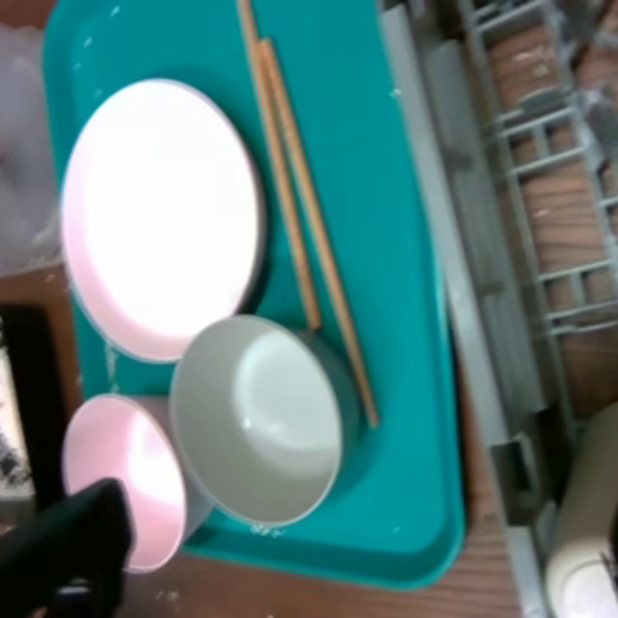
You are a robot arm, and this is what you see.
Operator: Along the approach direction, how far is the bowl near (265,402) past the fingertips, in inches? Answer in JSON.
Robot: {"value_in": 9.1}
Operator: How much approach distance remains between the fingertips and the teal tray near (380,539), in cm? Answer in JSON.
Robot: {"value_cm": 17.5}
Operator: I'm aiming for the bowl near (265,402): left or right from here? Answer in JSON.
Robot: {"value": "left"}
